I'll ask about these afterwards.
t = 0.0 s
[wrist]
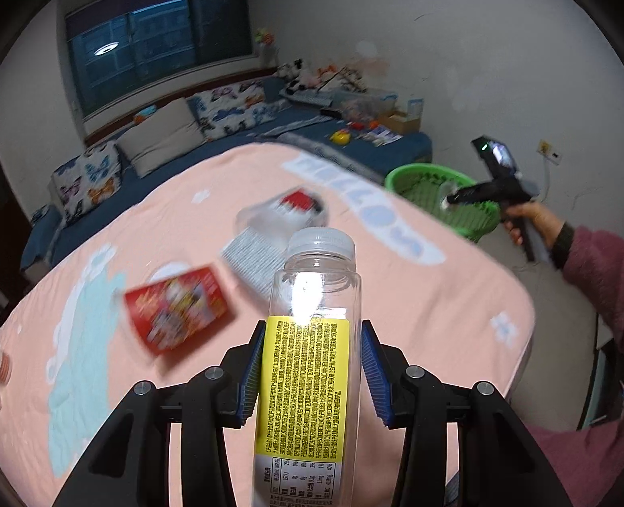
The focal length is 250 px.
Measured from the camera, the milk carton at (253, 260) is 235 mm away.
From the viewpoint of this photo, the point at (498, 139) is 1087 mm away.
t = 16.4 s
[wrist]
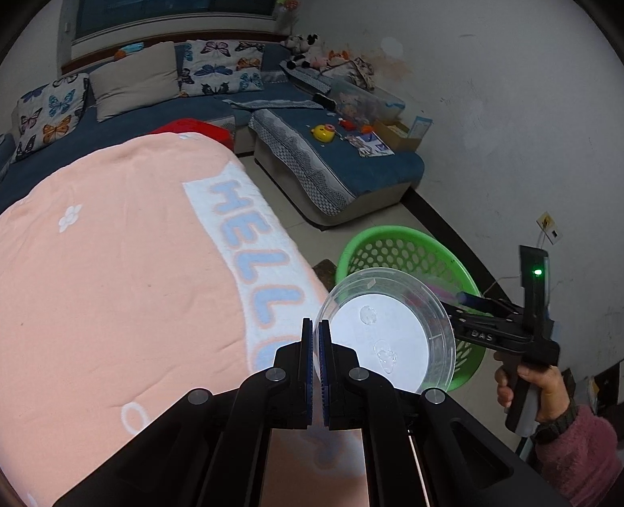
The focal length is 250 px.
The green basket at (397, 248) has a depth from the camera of 416 mm.
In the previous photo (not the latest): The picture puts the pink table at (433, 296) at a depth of 269 mm.
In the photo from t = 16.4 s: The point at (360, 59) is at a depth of 1334 mm.
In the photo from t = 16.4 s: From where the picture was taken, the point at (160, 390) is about 147 mm away.
